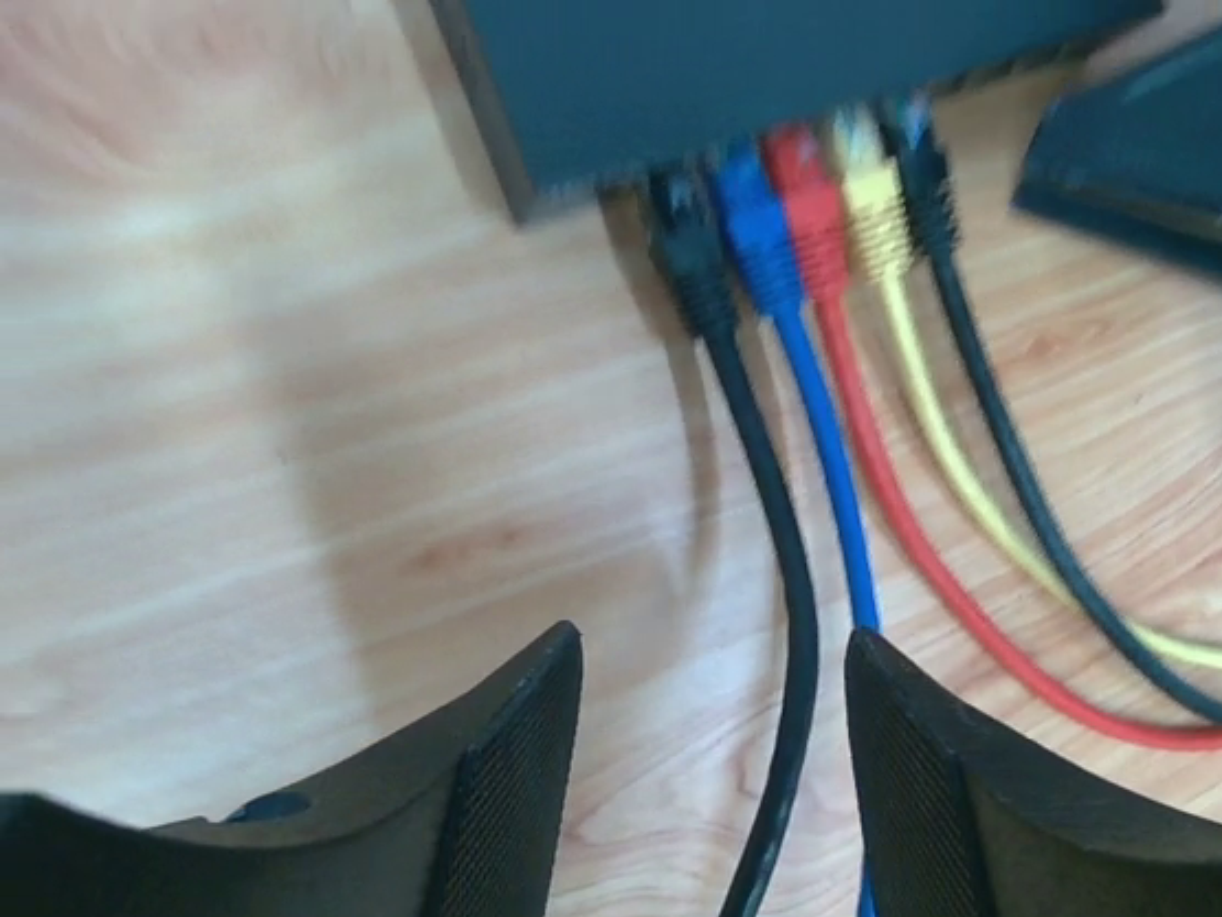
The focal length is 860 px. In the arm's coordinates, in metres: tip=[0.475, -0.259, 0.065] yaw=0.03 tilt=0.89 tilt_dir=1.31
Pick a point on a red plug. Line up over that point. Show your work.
Red plug: at (794, 155)
Spot straight below the gripper: (646, 622)
Error right in the image ≈ 0.024 m
Error up in the image ≈ 0.097 m
Image right, in the arm's axes = (cos(yaw), sin(yaw)) = (cos(0.03), sin(0.03)) = (1.000, 0.030)
Image up, in the arm's axes = (-sin(yaw), cos(yaw)) = (-0.030, 1.000)
Move = error right · image right + error up · image up = 0.024 · (1.000, 0.030) + 0.097 · (-0.030, 1.000) = (0.021, 0.098) m
Target = tip + move = (0.475, -0.259) + (0.021, 0.098) = (0.496, -0.161) m
Length of the move = √(0.021² + 0.098²) = 0.100 m
Lined up before moving (within 0.02 m)? 0.100 ≥ 0.02, so no
